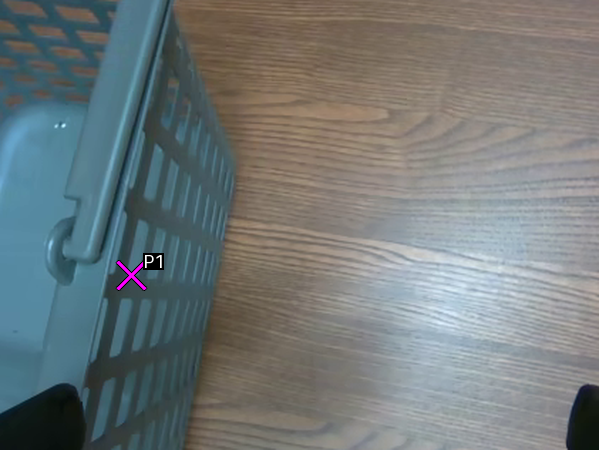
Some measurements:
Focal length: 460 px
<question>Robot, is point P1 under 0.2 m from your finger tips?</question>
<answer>yes</answer>
